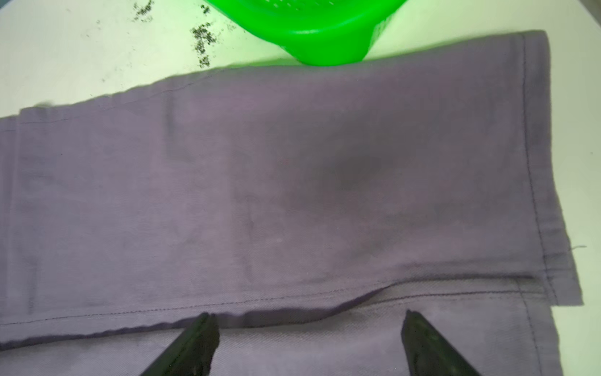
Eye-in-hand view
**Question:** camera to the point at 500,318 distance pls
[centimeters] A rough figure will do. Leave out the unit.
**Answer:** 16

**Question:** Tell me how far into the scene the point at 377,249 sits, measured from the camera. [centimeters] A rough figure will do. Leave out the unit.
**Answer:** 18

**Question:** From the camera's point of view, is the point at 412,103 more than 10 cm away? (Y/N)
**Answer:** Y

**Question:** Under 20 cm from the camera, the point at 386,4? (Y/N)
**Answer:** Y

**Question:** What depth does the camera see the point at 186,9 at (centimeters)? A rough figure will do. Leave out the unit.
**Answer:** 27

